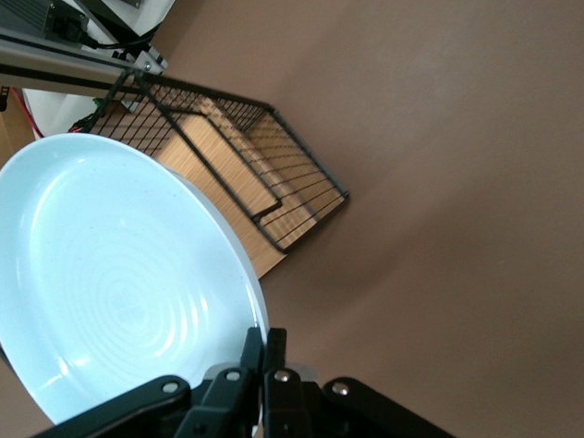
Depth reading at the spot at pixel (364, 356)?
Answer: 19.5 inches.
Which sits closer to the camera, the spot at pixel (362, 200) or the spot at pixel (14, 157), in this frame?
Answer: The spot at pixel (14, 157).
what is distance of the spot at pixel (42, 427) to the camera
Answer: 29.7 inches.
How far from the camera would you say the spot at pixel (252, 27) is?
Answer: 17.6 inches.
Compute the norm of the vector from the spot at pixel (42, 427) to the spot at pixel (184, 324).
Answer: 32.6 inches.
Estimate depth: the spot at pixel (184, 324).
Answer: 7.7 inches.
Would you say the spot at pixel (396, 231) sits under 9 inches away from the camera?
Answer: Nope.
